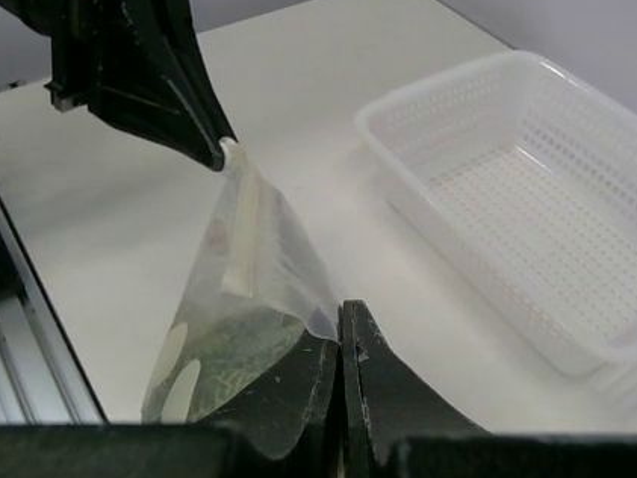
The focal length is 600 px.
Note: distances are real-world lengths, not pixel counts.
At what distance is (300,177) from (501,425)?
342 millimetres

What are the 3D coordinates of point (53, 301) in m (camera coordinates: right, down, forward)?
(-0.244, 0.058, 0.563)

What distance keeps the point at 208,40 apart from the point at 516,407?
0.657 m

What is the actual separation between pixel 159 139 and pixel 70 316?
270 millimetres

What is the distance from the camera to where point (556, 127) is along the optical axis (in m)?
0.665

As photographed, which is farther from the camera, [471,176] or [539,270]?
[471,176]

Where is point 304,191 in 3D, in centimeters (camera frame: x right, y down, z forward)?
(-1.4, -5.3, 66.1)

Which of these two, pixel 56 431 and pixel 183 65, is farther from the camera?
pixel 183 65

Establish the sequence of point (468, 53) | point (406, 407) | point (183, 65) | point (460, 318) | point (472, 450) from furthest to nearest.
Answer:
point (468, 53) > point (460, 318) > point (183, 65) > point (406, 407) > point (472, 450)

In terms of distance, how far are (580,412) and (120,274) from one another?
43.7 centimetres

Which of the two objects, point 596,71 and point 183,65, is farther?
point 596,71

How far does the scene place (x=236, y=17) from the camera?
98.1 cm

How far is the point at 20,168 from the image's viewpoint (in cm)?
68.0

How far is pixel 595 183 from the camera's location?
0.644m

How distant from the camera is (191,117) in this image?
338mm

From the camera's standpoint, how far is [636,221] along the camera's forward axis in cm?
61.3

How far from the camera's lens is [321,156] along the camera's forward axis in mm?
700

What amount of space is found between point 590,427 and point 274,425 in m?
0.485

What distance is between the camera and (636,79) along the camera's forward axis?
734 mm

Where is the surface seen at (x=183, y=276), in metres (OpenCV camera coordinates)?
(-0.129, 0.036, 0.582)

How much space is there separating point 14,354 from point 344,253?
0.310m

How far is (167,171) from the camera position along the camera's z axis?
26.71 inches

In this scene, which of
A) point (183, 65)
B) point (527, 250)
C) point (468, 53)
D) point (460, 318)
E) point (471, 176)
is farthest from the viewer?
point (468, 53)
